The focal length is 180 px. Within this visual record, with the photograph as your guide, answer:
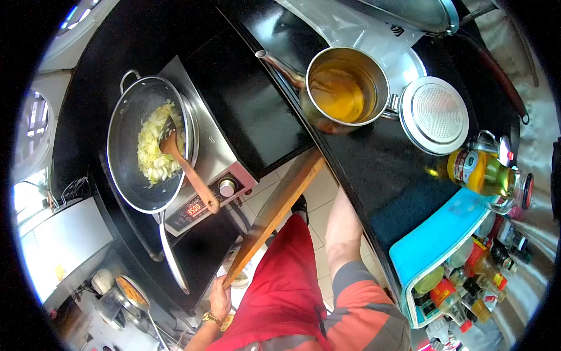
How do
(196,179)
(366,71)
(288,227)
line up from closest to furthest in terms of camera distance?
(366,71) < (196,179) < (288,227)

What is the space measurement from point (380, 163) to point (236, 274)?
0.480 meters

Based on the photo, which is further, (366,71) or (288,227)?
(288,227)

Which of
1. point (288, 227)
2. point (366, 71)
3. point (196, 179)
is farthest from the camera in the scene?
point (288, 227)

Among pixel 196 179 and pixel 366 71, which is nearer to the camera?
pixel 366 71

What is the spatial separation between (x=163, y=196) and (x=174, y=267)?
0.182 m

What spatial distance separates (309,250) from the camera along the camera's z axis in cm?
73.4

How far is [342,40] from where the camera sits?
0.246 m

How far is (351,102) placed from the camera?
284mm

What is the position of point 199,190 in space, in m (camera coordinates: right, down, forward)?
(-0.159, 0.016, 0.287)

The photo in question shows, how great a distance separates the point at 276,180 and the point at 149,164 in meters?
0.899

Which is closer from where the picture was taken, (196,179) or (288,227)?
(196,179)

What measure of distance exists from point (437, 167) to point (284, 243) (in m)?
0.675

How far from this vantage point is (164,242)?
317 millimetres

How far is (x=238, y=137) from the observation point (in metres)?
0.540

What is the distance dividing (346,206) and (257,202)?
0.953 m

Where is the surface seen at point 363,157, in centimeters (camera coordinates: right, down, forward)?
(14.2, -4.7, 32.6)

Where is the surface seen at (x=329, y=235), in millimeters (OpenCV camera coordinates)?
(93, 127, 407)

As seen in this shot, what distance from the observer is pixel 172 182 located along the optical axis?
15.67 inches

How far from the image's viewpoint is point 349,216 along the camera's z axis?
0.389 metres

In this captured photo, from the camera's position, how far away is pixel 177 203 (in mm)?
425

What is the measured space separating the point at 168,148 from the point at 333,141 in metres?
0.341

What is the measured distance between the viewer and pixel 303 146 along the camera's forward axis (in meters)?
0.476
